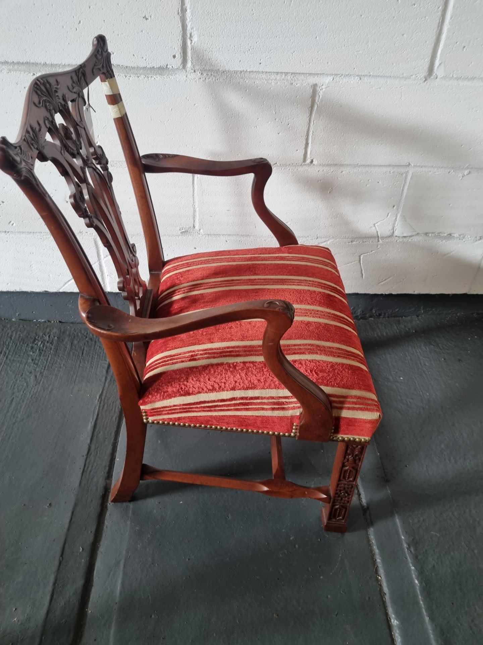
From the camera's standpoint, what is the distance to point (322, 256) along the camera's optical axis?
4.23 ft

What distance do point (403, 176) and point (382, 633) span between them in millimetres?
1271

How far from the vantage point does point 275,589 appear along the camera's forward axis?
3.73 feet

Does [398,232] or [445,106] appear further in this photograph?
[398,232]

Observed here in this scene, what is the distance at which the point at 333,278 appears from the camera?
122 cm

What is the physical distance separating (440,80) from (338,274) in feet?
2.06

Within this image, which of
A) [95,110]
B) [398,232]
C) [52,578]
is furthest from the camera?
[398,232]

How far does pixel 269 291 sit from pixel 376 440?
2.12 ft

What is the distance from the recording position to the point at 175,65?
1278mm

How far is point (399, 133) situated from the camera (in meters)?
1.42

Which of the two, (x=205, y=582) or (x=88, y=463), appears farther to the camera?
(x=88, y=463)

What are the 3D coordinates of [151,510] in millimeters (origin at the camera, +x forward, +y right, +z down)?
(1278, -244, 510)

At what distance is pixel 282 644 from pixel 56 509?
2.20 ft

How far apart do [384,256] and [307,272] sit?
2.07 ft

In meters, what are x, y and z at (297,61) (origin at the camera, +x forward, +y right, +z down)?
(1.28, 0.15, -0.71)

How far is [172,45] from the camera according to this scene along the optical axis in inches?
49.2

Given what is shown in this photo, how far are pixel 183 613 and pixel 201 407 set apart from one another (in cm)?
52

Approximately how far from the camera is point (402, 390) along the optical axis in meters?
1.60

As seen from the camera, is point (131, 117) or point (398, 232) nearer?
point (131, 117)

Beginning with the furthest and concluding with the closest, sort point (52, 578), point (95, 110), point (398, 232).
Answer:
point (398, 232)
point (95, 110)
point (52, 578)

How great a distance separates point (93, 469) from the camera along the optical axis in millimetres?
1371

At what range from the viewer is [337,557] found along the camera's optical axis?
119cm

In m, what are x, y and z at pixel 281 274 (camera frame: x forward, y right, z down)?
(1.19, 0.10, -0.12)
